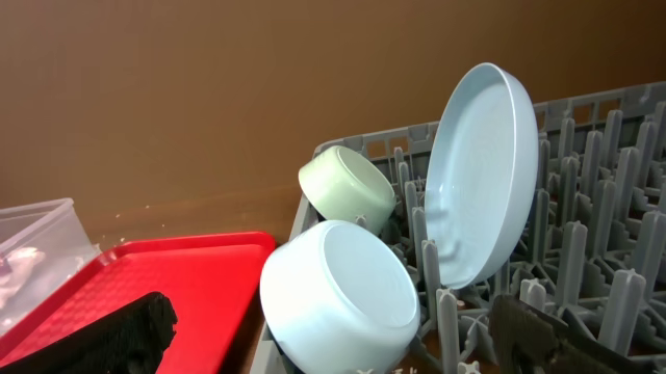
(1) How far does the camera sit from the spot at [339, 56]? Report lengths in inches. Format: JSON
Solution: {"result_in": 21.4}
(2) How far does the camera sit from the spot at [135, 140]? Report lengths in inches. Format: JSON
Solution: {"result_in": 25.0}
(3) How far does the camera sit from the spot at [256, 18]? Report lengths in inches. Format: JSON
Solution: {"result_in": 20.8}
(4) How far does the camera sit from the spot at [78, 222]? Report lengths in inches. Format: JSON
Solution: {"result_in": 20.0}
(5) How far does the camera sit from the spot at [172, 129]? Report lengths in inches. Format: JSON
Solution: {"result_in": 24.4}
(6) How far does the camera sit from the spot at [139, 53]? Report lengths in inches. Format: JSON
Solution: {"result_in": 22.3}
